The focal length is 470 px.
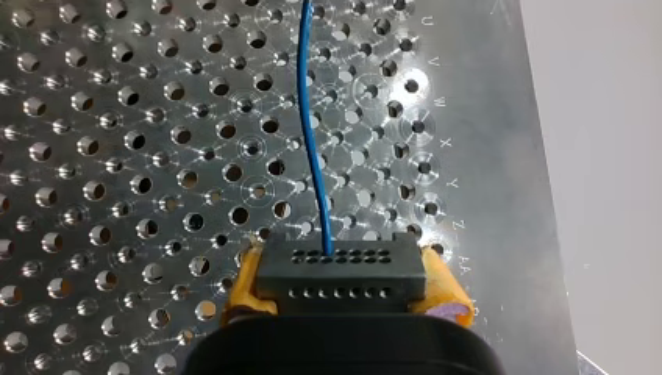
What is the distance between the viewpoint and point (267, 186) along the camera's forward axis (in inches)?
8.54

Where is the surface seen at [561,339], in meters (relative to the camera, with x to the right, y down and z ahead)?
(0.111, 0.068, 0.230)

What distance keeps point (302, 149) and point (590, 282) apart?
16.1 cm

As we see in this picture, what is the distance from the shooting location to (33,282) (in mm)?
203

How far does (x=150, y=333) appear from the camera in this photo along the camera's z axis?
208 millimetres

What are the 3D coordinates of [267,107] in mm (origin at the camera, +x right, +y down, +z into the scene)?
(-30, -44, 219)

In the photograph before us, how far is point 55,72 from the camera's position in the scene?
0.209 metres

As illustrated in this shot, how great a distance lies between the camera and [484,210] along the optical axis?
229mm

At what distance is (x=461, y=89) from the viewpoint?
0.756 feet

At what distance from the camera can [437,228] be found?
0.740 ft

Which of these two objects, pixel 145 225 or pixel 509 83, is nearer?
pixel 145 225

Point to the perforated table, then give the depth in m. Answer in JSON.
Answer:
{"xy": [117, 157], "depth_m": 0.210}

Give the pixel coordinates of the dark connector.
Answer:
[341,271]

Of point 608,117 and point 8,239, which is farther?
point 608,117

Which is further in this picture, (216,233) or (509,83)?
(509,83)

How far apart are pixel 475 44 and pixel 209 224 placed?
0.155 metres

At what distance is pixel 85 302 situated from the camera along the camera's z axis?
20.5cm

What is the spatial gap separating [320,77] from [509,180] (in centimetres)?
10.5
